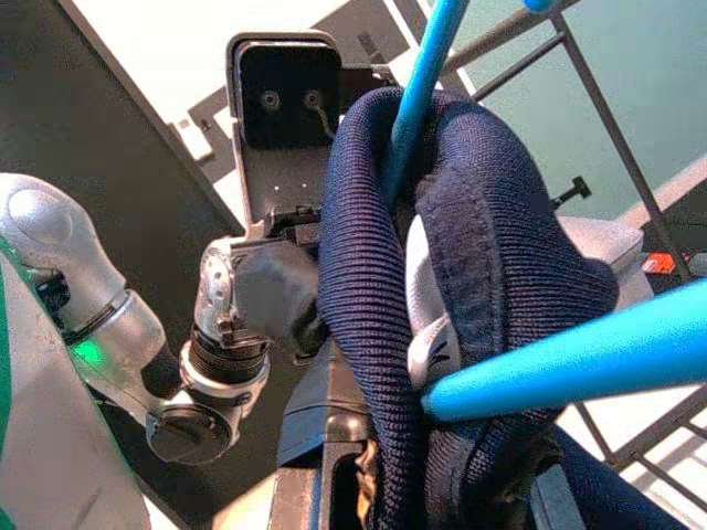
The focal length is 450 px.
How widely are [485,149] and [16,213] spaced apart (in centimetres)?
32.2

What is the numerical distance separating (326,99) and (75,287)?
0.813 ft

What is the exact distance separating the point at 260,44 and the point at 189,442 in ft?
0.977

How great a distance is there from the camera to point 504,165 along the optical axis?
7.1 centimetres

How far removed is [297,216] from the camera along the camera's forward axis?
0.542 ft

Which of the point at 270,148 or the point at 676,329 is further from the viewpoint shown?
the point at 270,148

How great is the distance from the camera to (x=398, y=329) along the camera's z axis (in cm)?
6.9

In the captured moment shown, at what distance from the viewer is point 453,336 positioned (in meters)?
0.068

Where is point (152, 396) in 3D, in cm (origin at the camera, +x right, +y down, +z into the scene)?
(-15.8, 10.7, 34.8)

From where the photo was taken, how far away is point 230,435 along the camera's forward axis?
350 millimetres

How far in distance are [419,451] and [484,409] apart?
0.037 ft

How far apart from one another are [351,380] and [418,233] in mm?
25

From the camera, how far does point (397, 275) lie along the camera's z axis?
72 millimetres

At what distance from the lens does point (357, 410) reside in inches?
2.60

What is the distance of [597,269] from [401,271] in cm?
3.0

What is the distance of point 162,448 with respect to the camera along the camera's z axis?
1.129 ft

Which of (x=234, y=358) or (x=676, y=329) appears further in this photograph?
(x=234, y=358)

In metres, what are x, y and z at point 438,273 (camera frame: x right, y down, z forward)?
(0.012, 0.002, 0.067)

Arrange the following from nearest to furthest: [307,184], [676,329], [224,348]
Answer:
[676,329]
[307,184]
[224,348]

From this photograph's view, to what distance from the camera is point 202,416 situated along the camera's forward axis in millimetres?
336

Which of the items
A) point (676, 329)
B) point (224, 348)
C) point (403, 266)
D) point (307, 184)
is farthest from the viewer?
point (224, 348)

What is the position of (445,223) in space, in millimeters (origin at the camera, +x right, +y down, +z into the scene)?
(13, -5, 66)

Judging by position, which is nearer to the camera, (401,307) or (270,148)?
(401,307)
